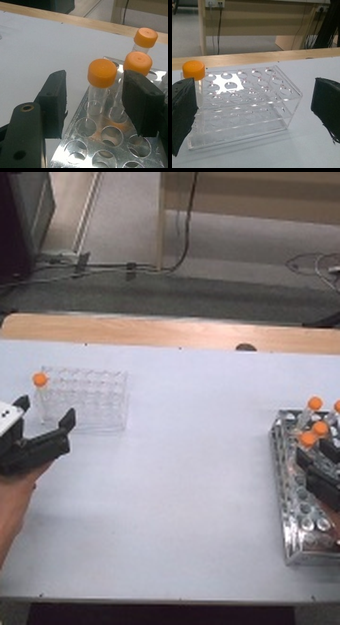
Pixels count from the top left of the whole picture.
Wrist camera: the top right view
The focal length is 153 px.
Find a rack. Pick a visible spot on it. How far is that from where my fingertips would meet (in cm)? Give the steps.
Where the fingertips would meet: at (251, 94), depth ≈ 11.4 cm
Rack: at (244, 101), depth ≈ 18.9 cm
Forward = object depth - fingertip depth = 18.9 - 11.4 = 7.5 cm
Right of the fingertips ≈ -0.2 cm
Down from the fingertips ≈ 1.5 cm
Straight-line distance = √(forward² + right² + down²) = √(7.5² + (-0.2)² + 1.5²) = 7.7 cm
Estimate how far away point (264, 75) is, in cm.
23.6
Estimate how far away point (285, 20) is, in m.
1.576
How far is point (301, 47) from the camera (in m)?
1.813
